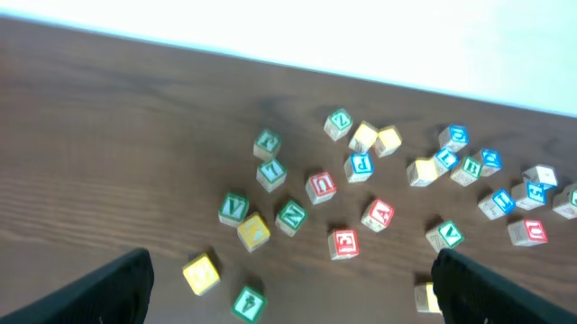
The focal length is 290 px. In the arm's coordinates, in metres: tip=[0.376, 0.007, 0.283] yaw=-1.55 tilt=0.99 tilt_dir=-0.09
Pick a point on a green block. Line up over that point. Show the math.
Green block: pixel (293, 215)
Going straight down, the gripper lands at: (248, 310)
Offset right in the picture ≈ 0.048 m
Offset up in the picture ≈ 0.109 m
Picture right, in the arm's axes = (cos(yaw), sin(yaw)) = (cos(-1.55), sin(-1.55)) = (0.021, -1.000)
Picture up, in the arm's axes = (-sin(yaw), cos(yaw)) = (1.000, 0.021)
Move = offset right × picture right + offset up × picture up = 0.048 × (0.021, -1.000) + 0.109 × (1.000, 0.021) = (0.110, -0.046) m
Target = tip + move = (0.376, 0.007) + (0.110, -0.046) = (0.486, -0.039) m
Length of the move = √(0.110² + (-0.046)²) = 0.119 m
Lined up before moving (within 0.02 m)? 0.119 ≥ 0.02, so no
